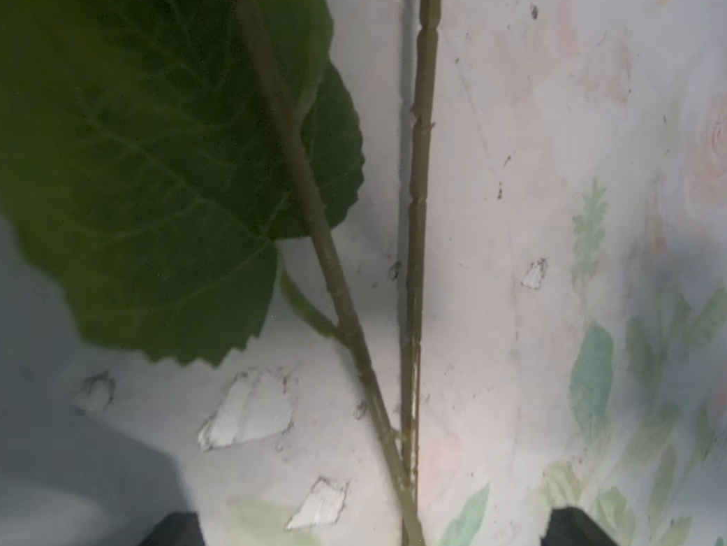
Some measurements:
please estimate depth for pixel (x=152, y=544)
[1] 18 cm [2] 4 cm [3] 2 cm [4] 8 cm
4
i need the depth for pixel (x=19, y=332)
[1] 4 cm [2] 16 cm [3] 8 cm
3
Are the camera and pixel (x=377, y=541) separated by more than 8 cm?
[1] Yes [2] No
1
What distance separates pixel (x=368, y=429) from the camera?
[1] 12 cm [2] 17 cm
1
